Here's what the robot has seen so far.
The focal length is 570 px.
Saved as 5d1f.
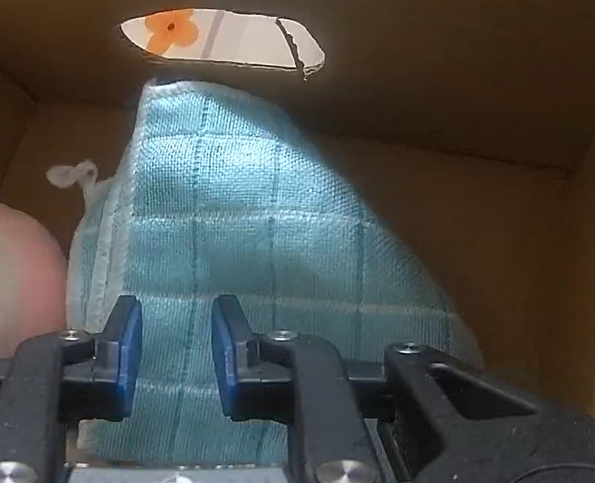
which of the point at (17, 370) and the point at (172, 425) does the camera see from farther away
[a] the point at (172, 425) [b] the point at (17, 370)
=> [a] the point at (172, 425)
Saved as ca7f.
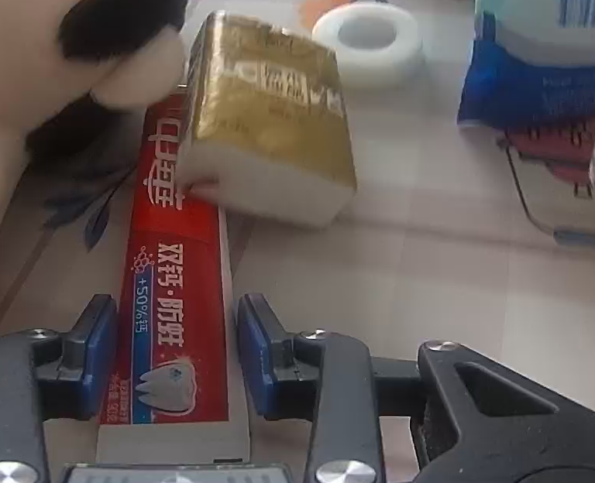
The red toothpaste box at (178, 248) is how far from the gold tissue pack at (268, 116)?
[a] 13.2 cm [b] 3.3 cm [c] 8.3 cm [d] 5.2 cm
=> [d] 5.2 cm
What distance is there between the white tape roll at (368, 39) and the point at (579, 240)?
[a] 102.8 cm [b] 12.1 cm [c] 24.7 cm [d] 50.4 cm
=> [b] 12.1 cm
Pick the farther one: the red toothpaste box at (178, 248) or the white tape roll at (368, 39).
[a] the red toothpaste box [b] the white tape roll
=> [b] the white tape roll
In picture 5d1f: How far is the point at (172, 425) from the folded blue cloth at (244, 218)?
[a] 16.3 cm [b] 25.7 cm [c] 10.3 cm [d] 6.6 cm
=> [d] 6.6 cm
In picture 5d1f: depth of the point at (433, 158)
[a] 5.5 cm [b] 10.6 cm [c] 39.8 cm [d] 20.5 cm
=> [d] 20.5 cm
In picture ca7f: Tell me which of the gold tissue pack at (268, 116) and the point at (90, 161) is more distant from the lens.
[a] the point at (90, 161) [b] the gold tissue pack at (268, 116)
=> [a] the point at (90, 161)
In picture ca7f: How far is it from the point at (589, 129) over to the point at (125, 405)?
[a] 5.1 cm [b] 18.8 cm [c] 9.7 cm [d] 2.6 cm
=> [b] 18.8 cm
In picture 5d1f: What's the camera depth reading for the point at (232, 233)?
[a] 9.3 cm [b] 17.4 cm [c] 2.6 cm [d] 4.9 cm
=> [b] 17.4 cm
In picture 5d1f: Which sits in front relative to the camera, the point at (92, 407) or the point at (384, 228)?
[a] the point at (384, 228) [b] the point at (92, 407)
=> [b] the point at (92, 407)
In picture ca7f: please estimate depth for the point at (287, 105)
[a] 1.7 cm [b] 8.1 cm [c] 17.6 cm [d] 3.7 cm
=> [c] 17.6 cm
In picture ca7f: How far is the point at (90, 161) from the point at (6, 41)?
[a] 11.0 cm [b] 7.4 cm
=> [b] 7.4 cm
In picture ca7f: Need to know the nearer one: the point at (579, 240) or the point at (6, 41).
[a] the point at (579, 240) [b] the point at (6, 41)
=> [b] the point at (6, 41)
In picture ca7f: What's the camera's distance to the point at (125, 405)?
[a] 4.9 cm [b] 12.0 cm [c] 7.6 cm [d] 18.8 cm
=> [b] 12.0 cm
